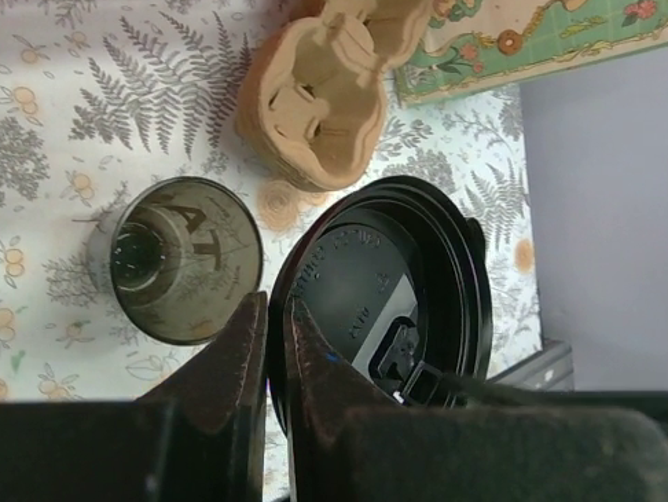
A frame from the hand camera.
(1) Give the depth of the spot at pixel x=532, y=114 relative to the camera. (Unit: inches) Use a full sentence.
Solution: Along the camera's viewing axis, the spot at pixel x=532, y=114 is 27.5 inches out.
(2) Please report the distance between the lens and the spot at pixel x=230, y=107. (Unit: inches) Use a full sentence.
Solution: The spot at pixel x=230, y=107 appears at a camera distance of 15.6 inches.
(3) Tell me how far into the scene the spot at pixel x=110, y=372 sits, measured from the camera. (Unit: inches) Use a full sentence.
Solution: The spot at pixel x=110, y=372 lies at roughly 13.4 inches from the camera.
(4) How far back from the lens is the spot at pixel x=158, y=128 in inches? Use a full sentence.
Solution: Judging by eye, the spot at pixel x=158, y=128 is 14.2 inches from the camera.
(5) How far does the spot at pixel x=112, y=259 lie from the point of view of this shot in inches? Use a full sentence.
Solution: The distance from the camera to the spot at pixel x=112, y=259 comes out to 10.0 inches.
